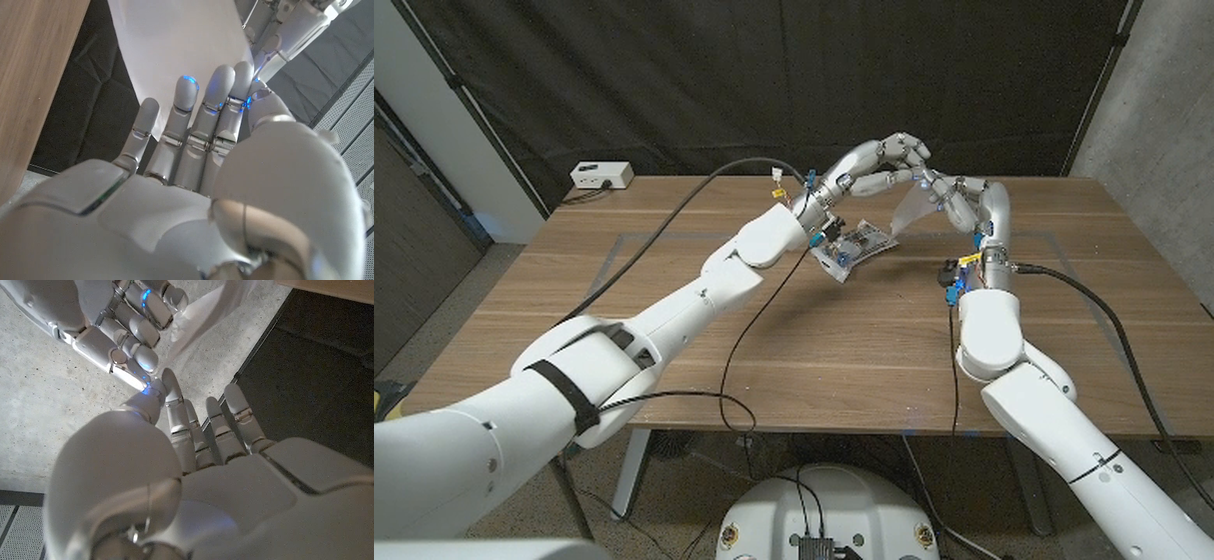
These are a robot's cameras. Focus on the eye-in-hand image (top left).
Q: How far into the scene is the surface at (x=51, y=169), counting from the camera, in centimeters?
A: 64 centimeters
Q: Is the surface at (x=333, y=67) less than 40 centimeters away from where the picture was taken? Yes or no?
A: no
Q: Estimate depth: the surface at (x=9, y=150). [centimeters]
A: 45 centimeters
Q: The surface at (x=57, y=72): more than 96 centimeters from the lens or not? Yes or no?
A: no
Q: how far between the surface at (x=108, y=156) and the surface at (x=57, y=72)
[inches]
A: 11 inches
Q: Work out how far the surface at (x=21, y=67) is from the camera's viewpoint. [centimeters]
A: 35 centimeters
